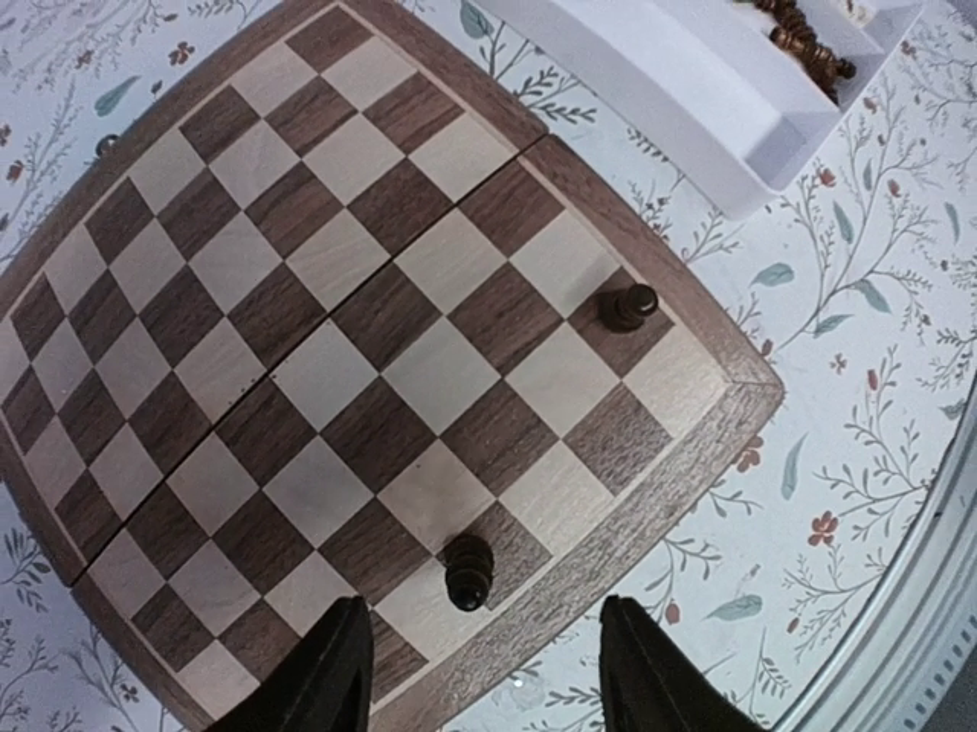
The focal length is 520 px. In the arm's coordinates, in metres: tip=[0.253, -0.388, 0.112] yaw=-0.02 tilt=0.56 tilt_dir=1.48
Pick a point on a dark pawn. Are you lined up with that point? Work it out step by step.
Dark pawn: at (469, 560)
Spot straight below the gripper: (475, 539)
Gap right in the picture ≈ -0.002 m
Gap up in the picture ≈ -0.004 m
Picture right, in the arm's axes = (cos(yaw), sin(yaw)) = (cos(-0.02), sin(-0.02)) = (1.000, -0.020)
Picture up, in the arm's axes = (-sin(yaw), cos(yaw)) = (0.020, 1.000)
Move = gap right * picture right + gap up * picture up = -0.002 * (1.000, -0.020) + (-0.004) * (0.020, 1.000) = (-0.002, -0.004) m
New position = tip + move = (0.253, -0.388) + (-0.002, -0.004) = (0.251, -0.392) m
Length of the move = sqrt((-0.002)^2 + (-0.004)^2) = 0.004 m
Lined up (within 0.02 m)? 0.004 < 0.02, so yes
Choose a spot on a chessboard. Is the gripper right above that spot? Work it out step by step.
Chessboard: at (310, 349)
Spot straight below the gripper: (475, 539)
Gap right in the picture ≈ -0.059 m
Gap up in the picture ≈ 0.065 m
Picture right, in the arm's axes = (cos(yaw), sin(yaw)) = (cos(-0.02), sin(-0.02)) = (1.000, -0.020)
Picture up, in the arm's axes = (-sin(yaw), cos(yaw)) = (0.020, 1.000)
Move = gap right * picture right + gap up * picture up = -0.059 * (1.000, -0.020) + 0.065 * (0.020, 1.000) = (-0.058, 0.066) m
New position = tip + move = (0.253, -0.388) + (-0.058, 0.066) = (0.195, -0.322) m
Length of the move = sqrt((-0.058)^2 + 0.066^2) = 0.088 m
Lined up (within 0.02 m)? 0.088 >= 0.02, so no
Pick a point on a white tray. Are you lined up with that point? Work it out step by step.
White tray: at (690, 69)
Spot straight below the gripper: (475, 539)
Gap right in the picture ≈ 0.110 m
Gap up in the picture ≈ 0.214 m
Picture right, in the arm's axes = (cos(yaw), sin(yaw)) = (cos(-0.02), sin(-0.02)) = (1.000, -0.020)
Picture up, in the arm's axes = (-sin(yaw), cos(yaw)) = (0.020, 1.000)
Move = gap right * picture right + gap up * picture up = 0.110 * (1.000, -0.020) + 0.214 * (0.020, 1.000) = (0.114, 0.212) m
New position = tip + move = (0.253, -0.388) + (0.114, 0.212) = (0.367, -0.176) m
Length of the move = sqrt(0.114^2 + 0.212^2) = 0.241 m
Lined up (within 0.02 m)? 0.241 >= 0.02, so no
